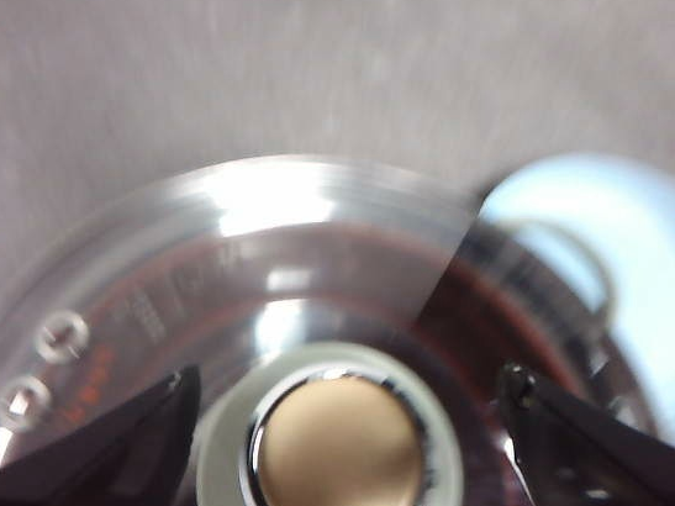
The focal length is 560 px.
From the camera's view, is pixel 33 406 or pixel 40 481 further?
pixel 33 406

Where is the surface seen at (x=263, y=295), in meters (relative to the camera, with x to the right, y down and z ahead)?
(-0.033, 0.019, 0.254)

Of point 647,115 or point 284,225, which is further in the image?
point 647,115

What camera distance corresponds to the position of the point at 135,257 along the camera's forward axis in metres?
0.213

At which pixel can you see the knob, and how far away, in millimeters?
(336,459), 130 millimeters

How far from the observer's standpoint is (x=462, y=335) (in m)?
0.246

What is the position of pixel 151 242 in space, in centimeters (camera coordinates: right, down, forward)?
(-7.1, -0.4, 21.5)

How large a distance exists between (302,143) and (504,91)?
0.551 feet

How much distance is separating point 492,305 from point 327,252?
7.4 centimetres

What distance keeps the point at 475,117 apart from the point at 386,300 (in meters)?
0.230

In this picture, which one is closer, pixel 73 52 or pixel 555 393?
pixel 555 393

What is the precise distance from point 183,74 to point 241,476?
362 millimetres

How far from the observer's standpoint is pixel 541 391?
0.362ft

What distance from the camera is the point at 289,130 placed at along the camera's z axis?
41.0 cm

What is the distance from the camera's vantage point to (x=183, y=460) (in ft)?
0.387

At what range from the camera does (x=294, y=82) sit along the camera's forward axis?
1.415 ft

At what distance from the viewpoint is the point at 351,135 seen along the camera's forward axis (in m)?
0.413

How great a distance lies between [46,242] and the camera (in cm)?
35.8
